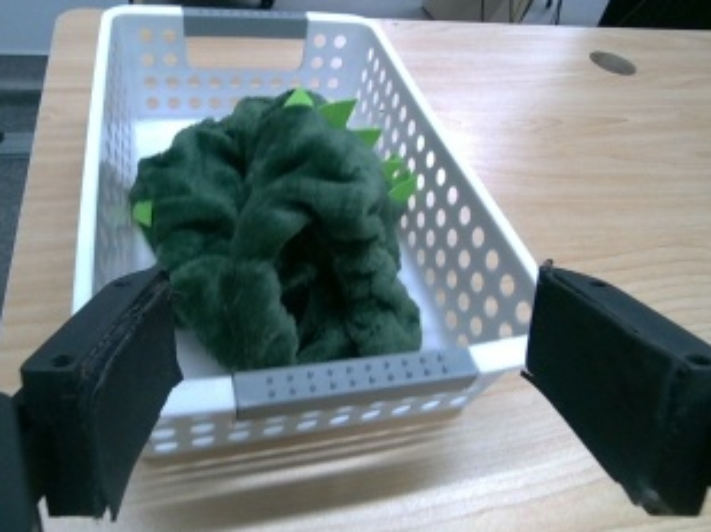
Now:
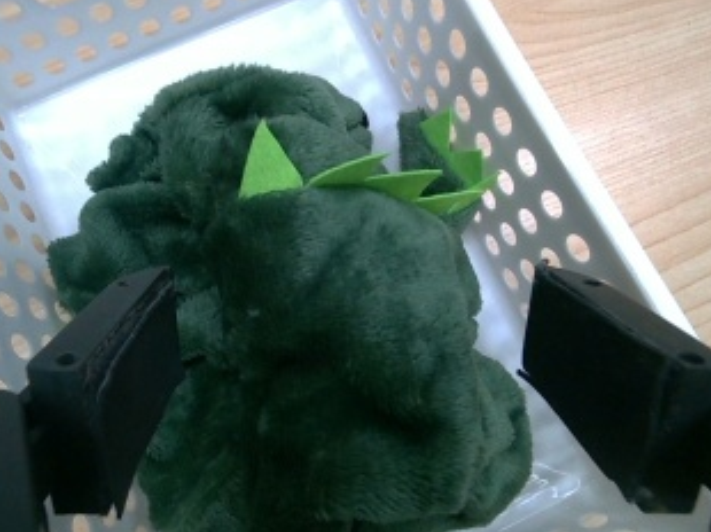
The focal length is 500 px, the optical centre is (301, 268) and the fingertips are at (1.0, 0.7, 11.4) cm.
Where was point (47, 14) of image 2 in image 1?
[185, 69]
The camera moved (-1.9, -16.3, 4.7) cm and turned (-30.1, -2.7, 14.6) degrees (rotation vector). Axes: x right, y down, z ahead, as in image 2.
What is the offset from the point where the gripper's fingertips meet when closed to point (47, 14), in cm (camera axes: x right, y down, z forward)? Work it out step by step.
Same point in image 1: (185, 69)
Lens distortion: small
Corrected for the turn = (185, 69) rotated by (30.1, 2.7, -14.6) degrees = (53, -293)
Parallax in y = -293 - 14 = -307 px
Pixels from centre = -293 - 268 = -561 px
Depth = (focal length · move down - pixels from centre · move ahead) / parallax = (500 · (-16.3) - (-561) · 4.7) / (-307) = (-8150 - (-2636.7)) / (-307) = -5513.3 / (-307) = 18.0 cm
Right of the camera ≈ -9.3 cm
Down from the camera ≈ -9.3 cm
Offset = (right, down, depth) - fingertips = (-9.3, -9.3, 18.0) - (1.0, 0.7, 11.4) = (-10.3, -10.0, 6.6) cm
Would closing now pinch that exact spot? no
